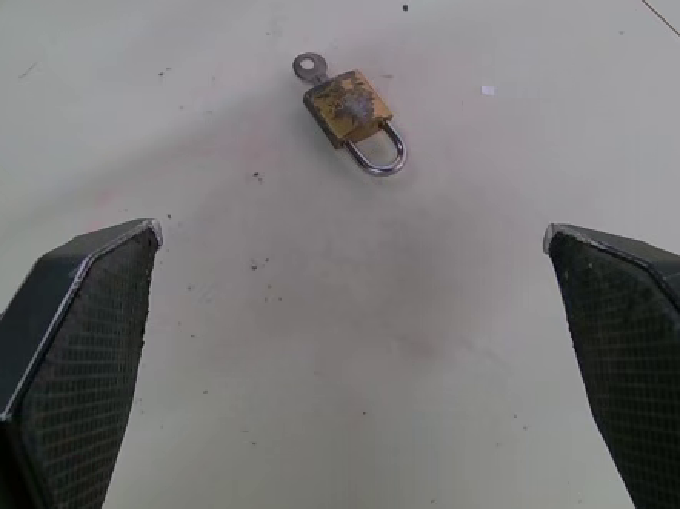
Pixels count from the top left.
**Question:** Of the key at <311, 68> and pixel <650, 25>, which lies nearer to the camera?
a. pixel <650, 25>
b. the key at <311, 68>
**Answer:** b

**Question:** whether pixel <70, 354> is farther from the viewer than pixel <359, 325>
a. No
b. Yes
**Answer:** a

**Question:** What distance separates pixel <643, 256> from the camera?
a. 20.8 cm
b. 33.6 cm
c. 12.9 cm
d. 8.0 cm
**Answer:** d

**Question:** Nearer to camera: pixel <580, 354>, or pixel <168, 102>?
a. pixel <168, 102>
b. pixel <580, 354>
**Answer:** b

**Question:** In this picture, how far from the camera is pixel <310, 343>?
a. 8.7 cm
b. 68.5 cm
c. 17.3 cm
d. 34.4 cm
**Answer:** c

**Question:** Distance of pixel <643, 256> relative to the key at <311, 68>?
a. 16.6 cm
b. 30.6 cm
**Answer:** a

